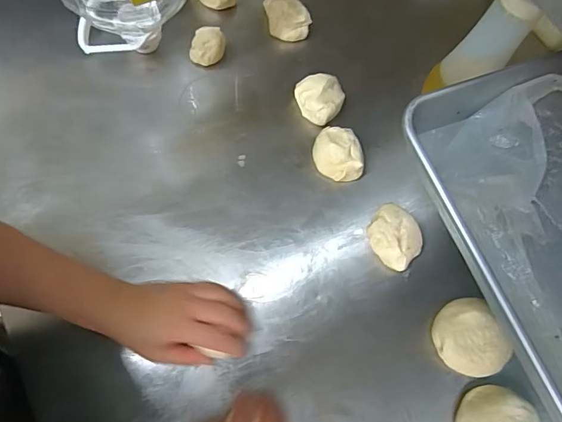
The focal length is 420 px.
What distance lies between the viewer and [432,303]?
1.584 ft

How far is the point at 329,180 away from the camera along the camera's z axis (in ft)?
1.73

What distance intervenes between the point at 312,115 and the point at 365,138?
8.6 centimetres

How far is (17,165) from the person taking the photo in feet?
1.69

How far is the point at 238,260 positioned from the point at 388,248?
0.561ft

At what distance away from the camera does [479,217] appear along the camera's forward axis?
0.36 m

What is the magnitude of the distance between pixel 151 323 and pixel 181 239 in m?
0.11

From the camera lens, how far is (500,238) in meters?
0.36

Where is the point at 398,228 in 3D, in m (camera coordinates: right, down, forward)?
(0.134, 0.019, 0.480)

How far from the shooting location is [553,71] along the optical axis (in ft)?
1.24

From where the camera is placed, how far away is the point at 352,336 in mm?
466

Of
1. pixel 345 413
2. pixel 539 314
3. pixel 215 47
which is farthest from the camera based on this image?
pixel 215 47

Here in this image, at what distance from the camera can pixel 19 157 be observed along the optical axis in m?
0.52

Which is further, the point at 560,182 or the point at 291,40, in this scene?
the point at 291,40

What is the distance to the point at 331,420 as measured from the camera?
1.405ft

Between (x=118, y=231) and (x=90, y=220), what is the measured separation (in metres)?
0.04

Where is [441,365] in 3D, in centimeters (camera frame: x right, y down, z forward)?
(17.7, 17.0, 46.3)

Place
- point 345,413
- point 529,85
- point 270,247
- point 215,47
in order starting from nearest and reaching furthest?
1. point 529,85
2. point 345,413
3. point 270,247
4. point 215,47

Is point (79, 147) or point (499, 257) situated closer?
point (499, 257)

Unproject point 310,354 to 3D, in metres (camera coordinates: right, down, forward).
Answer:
(0.032, 0.155, 0.455)

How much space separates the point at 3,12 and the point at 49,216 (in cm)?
35.0

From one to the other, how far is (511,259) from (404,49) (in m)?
0.34

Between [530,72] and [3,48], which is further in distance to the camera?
[3,48]
